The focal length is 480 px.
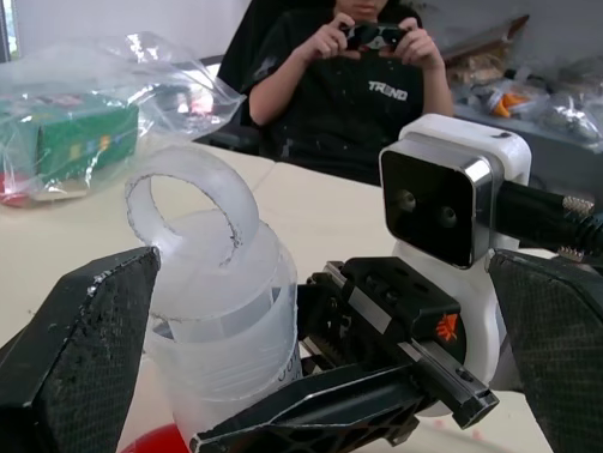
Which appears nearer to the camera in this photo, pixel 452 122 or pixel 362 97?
pixel 452 122

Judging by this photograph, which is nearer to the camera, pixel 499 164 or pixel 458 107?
pixel 499 164

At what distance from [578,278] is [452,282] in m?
0.109

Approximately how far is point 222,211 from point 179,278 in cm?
2.0

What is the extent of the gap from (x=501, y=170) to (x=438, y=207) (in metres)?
0.024

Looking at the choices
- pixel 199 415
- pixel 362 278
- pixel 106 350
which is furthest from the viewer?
pixel 362 278

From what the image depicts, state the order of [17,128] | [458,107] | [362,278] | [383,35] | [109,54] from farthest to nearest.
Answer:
[458,107], [383,35], [109,54], [17,128], [362,278]

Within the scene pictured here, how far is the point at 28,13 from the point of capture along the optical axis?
0.842 meters

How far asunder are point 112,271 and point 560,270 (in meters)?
0.078

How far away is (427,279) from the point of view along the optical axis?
7.40 inches

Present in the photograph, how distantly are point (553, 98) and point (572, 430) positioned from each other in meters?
1.522

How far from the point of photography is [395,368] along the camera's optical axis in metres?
0.153

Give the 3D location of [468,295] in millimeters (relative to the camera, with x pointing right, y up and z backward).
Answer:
(63, -26, -182)

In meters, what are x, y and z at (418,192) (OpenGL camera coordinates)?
(0.042, 0.012, -0.171)

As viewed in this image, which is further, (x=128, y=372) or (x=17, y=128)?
(x=17, y=128)

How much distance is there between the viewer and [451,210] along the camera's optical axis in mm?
162

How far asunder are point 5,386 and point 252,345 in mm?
75

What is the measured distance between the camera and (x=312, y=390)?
13.5 centimetres

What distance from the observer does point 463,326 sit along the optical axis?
18.3cm

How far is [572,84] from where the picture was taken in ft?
4.688

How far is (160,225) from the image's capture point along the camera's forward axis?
0.422ft

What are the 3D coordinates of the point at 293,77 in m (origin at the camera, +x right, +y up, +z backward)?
(-0.021, 0.353, -1.122)

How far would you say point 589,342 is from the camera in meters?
0.072
